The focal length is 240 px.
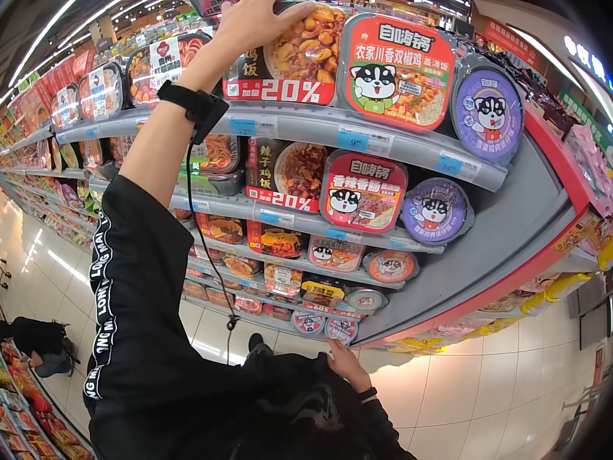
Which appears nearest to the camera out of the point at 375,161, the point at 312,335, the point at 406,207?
the point at 375,161

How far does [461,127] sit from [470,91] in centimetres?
5.8

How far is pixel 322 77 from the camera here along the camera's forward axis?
279 mm

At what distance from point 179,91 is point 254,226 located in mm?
510

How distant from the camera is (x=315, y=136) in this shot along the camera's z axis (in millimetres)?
320

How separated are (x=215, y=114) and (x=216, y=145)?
0.177 m

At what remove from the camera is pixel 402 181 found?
40.0cm

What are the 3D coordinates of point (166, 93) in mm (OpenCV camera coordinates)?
(-150, -153, 192)

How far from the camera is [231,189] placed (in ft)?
1.776

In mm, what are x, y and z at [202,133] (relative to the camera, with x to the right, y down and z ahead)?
(-132, -125, 261)

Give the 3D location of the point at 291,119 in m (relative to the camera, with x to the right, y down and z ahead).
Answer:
(-0.018, -0.158, 0.309)

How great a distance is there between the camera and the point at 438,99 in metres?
0.245

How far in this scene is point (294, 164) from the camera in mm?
450

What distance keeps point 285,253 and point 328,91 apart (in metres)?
0.518

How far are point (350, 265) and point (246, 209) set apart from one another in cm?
34.5

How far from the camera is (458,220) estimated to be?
1.386 ft

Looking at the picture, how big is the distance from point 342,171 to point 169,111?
307 millimetres

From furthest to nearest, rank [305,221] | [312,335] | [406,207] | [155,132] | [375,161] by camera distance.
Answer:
[312,335], [305,221], [406,207], [375,161], [155,132]

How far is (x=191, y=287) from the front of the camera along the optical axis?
4.641 feet

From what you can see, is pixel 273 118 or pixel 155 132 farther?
pixel 273 118

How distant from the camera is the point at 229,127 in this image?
33.0 centimetres

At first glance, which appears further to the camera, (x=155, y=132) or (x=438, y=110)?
(x=438, y=110)
